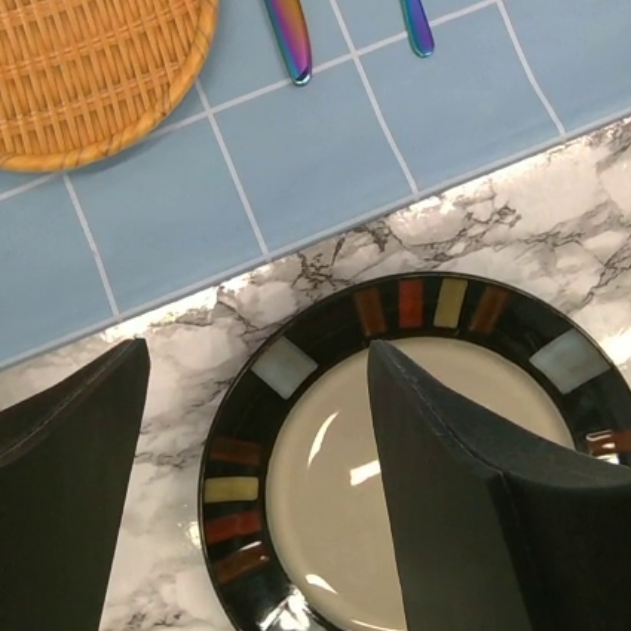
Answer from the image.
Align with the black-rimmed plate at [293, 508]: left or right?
right
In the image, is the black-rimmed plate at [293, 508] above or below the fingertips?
below
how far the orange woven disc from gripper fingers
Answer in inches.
~9.2 in
